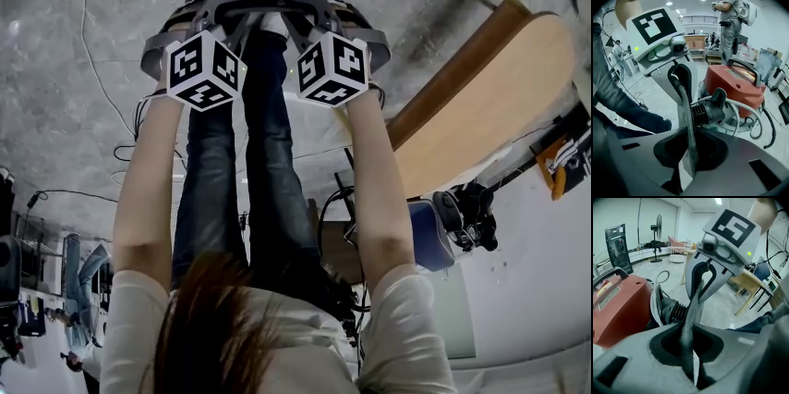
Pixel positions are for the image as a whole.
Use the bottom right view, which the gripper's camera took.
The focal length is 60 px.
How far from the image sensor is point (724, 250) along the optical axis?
85 millimetres

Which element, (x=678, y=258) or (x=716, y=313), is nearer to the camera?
(x=716, y=313)

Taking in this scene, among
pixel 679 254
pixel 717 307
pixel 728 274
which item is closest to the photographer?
pixel 728 274

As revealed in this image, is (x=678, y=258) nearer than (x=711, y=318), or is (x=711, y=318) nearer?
(x=711, y=318)

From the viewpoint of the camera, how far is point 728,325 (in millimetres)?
529

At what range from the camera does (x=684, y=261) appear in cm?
176.2

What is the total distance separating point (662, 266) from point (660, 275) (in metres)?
0.543

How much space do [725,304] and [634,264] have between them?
8.531 ft

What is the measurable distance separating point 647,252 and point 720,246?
2529 mm

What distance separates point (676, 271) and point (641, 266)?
3.696 ft

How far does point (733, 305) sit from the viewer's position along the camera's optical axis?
29.27 inches

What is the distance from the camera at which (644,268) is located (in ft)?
3.530

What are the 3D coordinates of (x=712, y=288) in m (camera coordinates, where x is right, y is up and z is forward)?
(0.044, 0.015, 0.115)

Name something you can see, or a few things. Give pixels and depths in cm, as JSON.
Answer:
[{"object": "bag", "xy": [694, 301], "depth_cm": 12.1}]

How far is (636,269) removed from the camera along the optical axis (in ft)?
3.226

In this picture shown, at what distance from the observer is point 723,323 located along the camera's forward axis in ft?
1.764

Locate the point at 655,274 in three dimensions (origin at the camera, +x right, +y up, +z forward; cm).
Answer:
(-68.2, 41.9, 94.1)

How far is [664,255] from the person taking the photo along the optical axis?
2.130m
